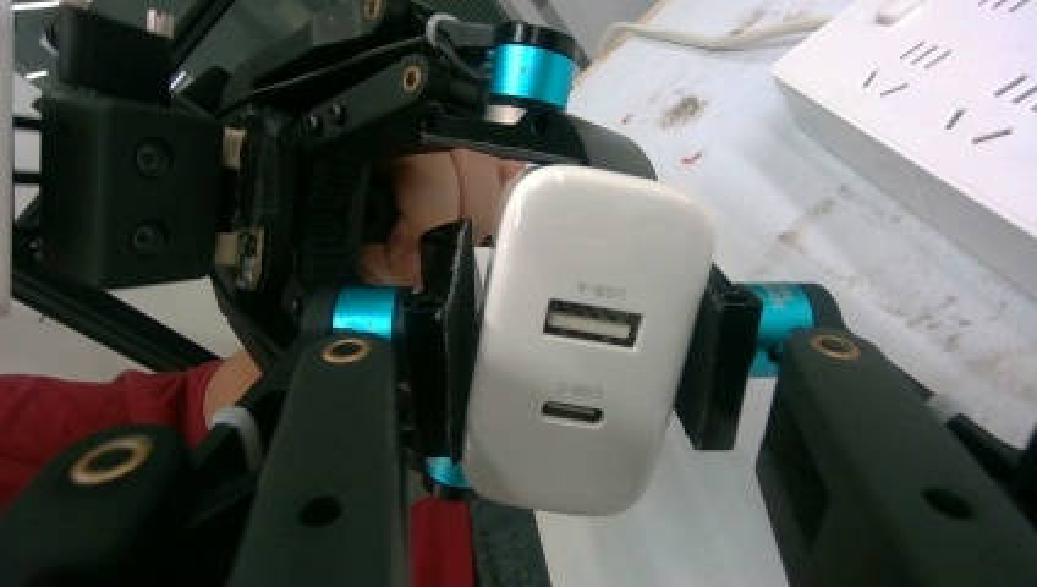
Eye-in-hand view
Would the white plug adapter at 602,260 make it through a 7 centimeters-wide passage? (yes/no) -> Yes.
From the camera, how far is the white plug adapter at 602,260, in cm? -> Somewhere near 8.4 centimeters.
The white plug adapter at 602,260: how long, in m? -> Probably 0.062 meters.
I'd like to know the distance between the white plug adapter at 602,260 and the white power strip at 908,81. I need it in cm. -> approx 16.0 centimeters
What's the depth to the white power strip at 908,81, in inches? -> 6.9 inches or so.
